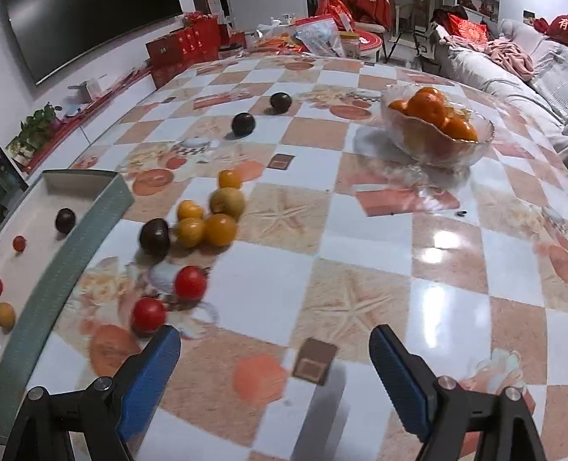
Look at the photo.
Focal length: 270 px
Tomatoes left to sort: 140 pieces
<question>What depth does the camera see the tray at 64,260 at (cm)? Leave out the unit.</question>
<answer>15.9</answer>
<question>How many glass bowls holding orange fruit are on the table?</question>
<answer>One bowl</answer>
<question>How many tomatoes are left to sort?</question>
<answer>There are 140 pieces left to sort.</answer>
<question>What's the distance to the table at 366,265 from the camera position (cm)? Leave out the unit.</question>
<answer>16.8</answer>
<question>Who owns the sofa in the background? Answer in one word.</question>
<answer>Unknown</answer>
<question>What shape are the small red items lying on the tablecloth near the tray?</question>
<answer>The small red items are round.</answer>
